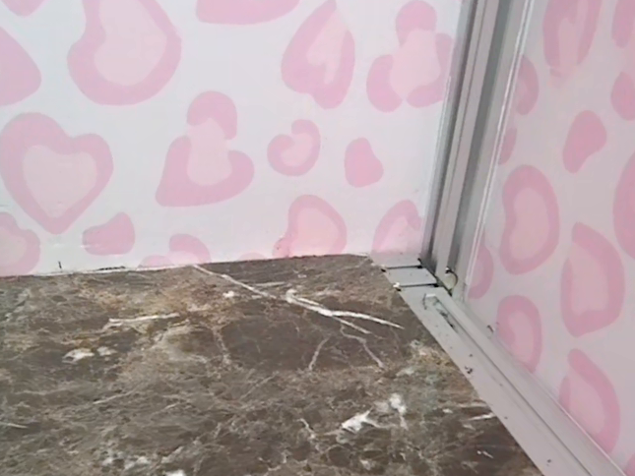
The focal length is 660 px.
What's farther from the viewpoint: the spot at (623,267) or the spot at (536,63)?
the spot at (536,63)
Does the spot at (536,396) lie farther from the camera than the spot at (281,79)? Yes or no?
no
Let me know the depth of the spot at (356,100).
52.2 cm
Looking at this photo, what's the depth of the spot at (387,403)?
34.6 cm
